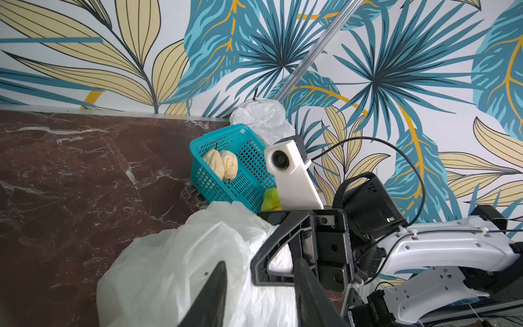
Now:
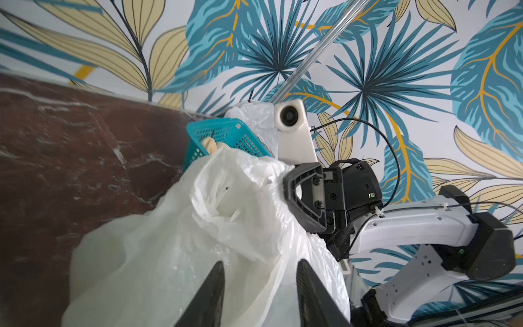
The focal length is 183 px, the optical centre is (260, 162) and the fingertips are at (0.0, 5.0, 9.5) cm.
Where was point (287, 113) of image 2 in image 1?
[278, 157]
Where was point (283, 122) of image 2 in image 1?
[275, 165]
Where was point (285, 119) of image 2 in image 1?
[276, 162]
